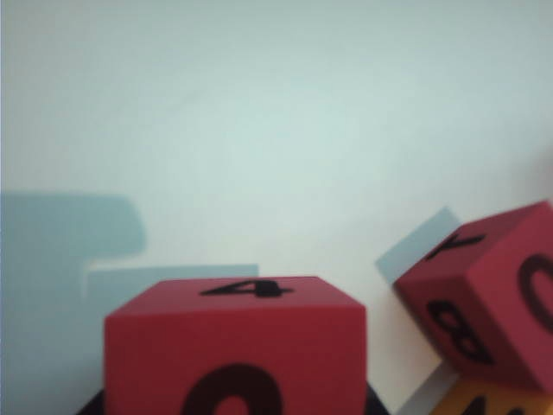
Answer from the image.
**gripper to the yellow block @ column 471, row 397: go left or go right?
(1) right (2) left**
1

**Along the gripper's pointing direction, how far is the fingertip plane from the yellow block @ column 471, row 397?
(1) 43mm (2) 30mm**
1

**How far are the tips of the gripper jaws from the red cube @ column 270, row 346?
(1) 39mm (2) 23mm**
2

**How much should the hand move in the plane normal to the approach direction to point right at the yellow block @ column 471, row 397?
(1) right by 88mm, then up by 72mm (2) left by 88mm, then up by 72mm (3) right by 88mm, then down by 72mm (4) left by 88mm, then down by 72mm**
3

